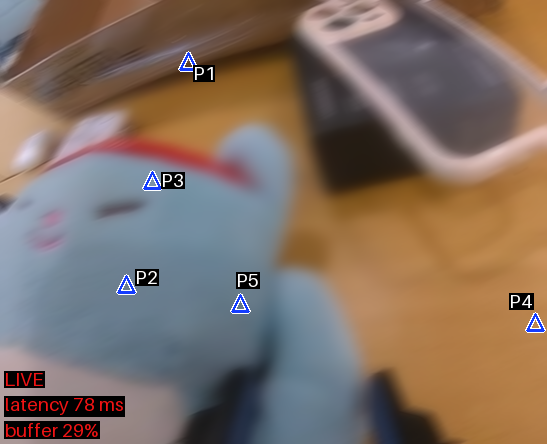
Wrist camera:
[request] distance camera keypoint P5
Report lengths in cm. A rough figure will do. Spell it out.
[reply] Twelve centimetres
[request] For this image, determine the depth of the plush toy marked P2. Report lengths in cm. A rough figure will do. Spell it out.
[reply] Eleven centimetres
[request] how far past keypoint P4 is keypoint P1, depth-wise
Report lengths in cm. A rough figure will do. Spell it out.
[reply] Seventeen centimetres
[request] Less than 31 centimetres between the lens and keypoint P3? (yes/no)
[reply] Yes
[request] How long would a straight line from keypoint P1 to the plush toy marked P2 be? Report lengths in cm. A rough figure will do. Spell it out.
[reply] Twenty-five centimetres
